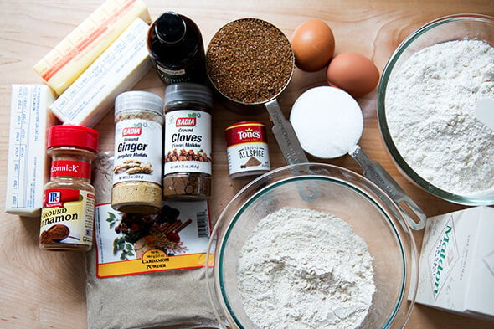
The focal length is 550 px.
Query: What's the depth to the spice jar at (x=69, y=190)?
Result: 19.4 inches
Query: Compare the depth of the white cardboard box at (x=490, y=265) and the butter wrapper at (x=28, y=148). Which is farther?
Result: The butter wrapper
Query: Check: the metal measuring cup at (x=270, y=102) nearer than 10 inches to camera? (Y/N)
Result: N
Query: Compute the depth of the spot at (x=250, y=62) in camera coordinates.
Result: 20.1 inches
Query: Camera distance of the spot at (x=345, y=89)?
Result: 20.9 inches
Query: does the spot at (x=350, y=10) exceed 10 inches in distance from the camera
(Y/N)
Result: Y
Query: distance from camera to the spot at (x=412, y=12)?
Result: 22.2 inches
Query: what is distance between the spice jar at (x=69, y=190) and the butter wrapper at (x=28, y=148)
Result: 2.4 inches
